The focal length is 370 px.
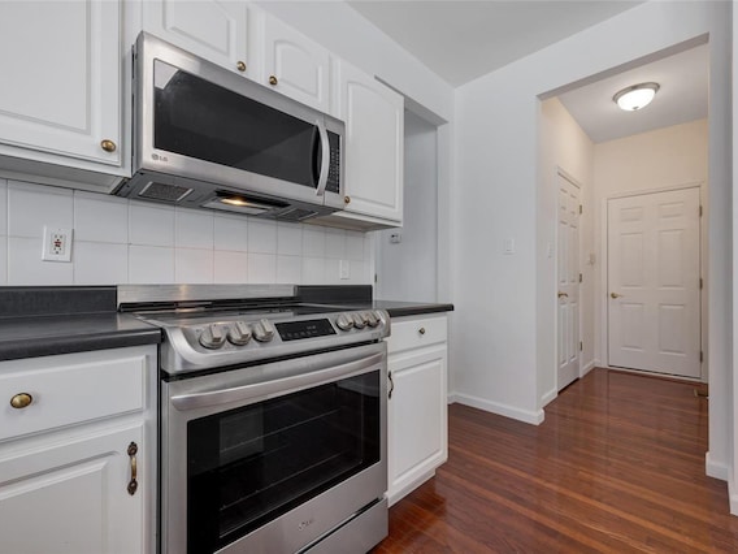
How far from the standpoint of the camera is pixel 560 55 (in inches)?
97.7

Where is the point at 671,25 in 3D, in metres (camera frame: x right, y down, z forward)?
(1.72, -1.43, 2.02)

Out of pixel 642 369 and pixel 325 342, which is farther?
pixel 642 369

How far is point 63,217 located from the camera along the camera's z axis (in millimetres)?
1288

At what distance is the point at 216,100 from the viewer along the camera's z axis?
1248 millimetres

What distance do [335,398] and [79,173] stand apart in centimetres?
108

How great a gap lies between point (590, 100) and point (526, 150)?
3.92 ft

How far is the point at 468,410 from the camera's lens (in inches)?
114

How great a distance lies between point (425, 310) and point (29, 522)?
1.37 m

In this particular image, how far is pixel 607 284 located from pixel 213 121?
14.7 feet

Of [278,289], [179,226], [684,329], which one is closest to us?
[179,226]

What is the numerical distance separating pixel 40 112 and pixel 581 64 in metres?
2.85

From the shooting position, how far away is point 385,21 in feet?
7.58

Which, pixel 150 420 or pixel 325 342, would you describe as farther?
pixel 325 342

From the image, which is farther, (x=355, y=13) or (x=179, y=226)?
(x=355, y=13)

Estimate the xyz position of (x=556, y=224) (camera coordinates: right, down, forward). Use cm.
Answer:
(165, -46, 315)

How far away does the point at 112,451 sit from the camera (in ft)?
2.87

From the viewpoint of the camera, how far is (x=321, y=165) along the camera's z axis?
5.01 ft

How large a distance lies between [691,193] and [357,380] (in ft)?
13.9

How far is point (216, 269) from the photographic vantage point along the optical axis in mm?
1636

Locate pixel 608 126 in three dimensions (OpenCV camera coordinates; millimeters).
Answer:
(2527, -1576, 3759)

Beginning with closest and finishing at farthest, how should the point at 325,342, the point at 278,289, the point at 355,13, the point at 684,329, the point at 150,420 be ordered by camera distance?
the point at 150,420
the point at 325,342
the point at 278,289
the point at 355,13
the point at 684,329

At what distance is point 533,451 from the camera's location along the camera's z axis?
2.14 m
